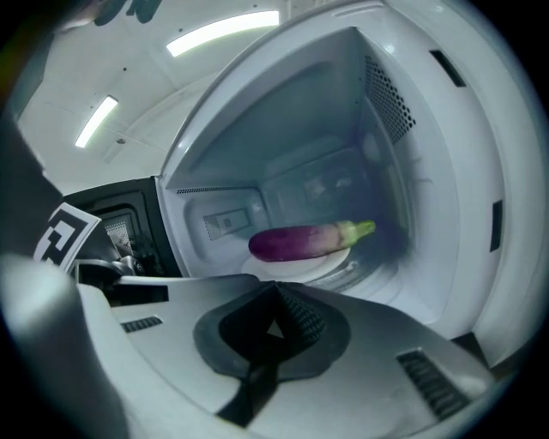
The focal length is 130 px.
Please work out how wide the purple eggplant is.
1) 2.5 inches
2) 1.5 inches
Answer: 2
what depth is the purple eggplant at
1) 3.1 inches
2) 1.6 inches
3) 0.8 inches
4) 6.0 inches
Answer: 4
